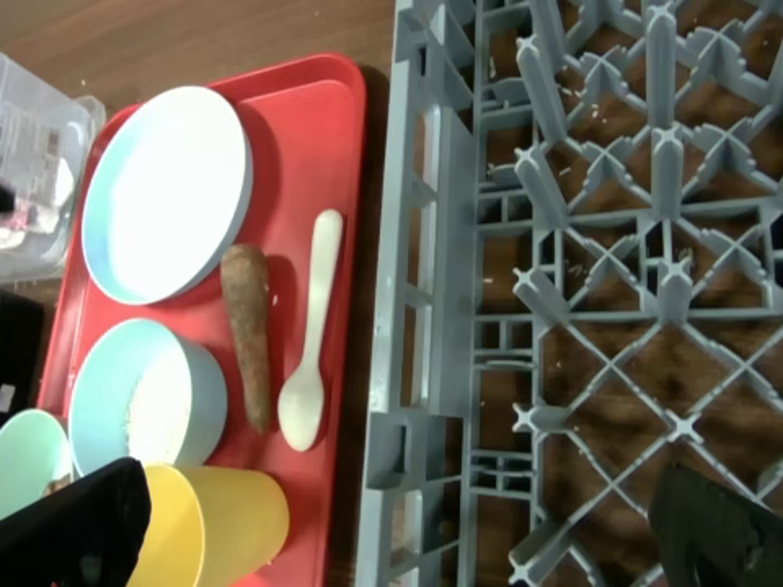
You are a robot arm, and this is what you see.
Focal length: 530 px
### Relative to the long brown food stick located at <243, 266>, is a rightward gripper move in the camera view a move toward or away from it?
Away from

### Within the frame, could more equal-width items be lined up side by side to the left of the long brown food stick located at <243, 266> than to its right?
No

